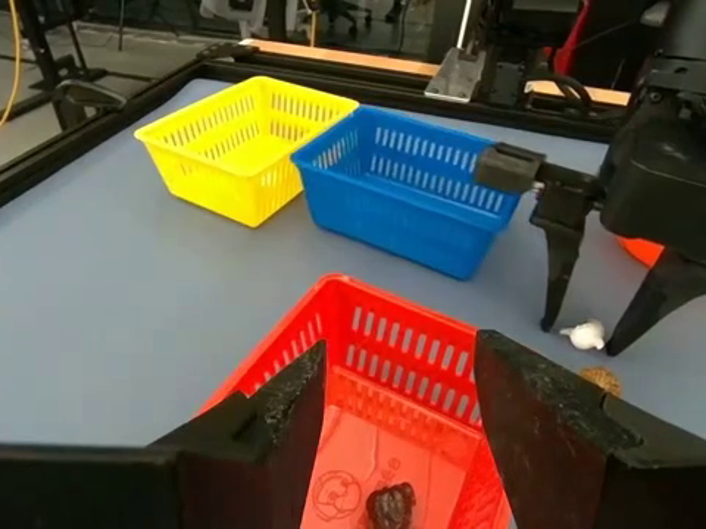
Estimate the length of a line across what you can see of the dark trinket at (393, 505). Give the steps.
Physical size ≈ 2.0 cm
Edge pixels: (366, 505), (412, 505)
Size in the image = 412 − 366 = 46 px
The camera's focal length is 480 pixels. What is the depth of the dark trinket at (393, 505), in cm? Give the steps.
Distance from the camera = focal length × physical size / size in the image = 480 × 2.0 / 46 = 20.9 cm
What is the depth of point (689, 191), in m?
0.181
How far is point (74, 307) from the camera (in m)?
0.295
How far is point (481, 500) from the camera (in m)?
0.183
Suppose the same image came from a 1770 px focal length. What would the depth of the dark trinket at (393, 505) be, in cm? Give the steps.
Distance from the camera = focal length × physical size / size in the image = 1770 × 2.0 / 46 = 77.0 cm
